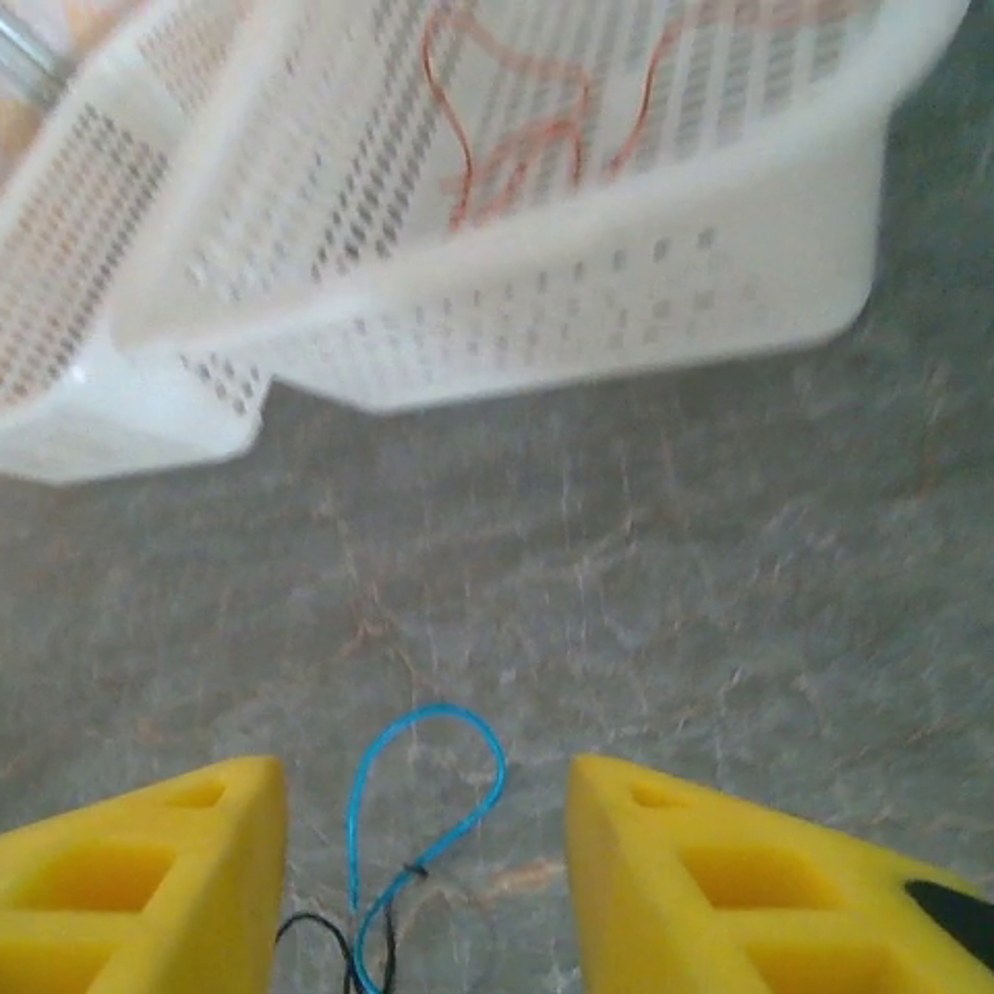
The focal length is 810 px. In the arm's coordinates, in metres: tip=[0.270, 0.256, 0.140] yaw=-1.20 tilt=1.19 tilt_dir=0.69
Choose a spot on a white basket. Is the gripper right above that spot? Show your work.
White basket: pixel (713, 232)
Where the gripper would land: (787, 920)
Gap right in the image ≈ 0.042 m (measured parallel to the ground, though from here the point appears left of the landing spot)
Gap up in the image ≈ 0.123 m
Image right, in the arm's axes = (cos(yaw), sin(yaw)) = (cos(-1.20), sin(-1.20)) = (0.362, -0.932)
Image up, in the arm's axes = (-sin(yaw), cos(yaw)) = (0.932, 0.362)
Move = gap right × image right + gap up × image up = 0.042 × (0.362, -0.932) + 0.123 × (0.932, 0.362) = (0.130, 0.005) m
Target = tip + move = (0.270, 0.256) + (0.130, 0.005) = (0.400, 0.261) m
Length of the move = √(0.130² + 0.005²) = 0.130 m
Lined up (within 0.02 m)? 0.130 ≥ 0.02, so no
